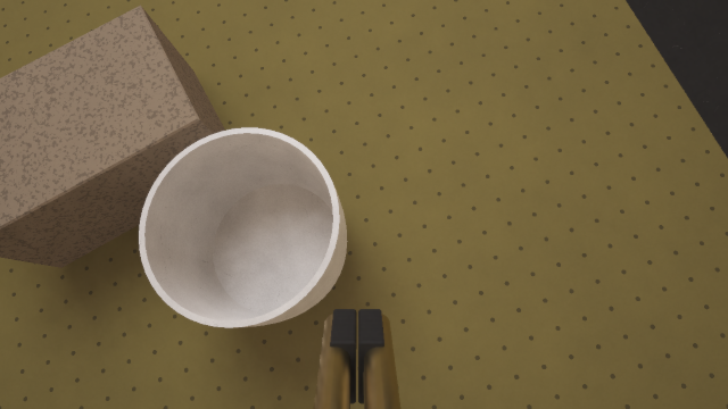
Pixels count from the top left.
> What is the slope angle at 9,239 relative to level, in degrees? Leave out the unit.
90
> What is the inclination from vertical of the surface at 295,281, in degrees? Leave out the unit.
90
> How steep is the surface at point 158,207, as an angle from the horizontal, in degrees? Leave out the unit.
90
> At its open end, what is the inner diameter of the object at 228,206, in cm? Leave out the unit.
7.6
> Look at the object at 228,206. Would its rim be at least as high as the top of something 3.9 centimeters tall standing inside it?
yep
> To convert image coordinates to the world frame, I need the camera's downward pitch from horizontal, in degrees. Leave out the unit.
74
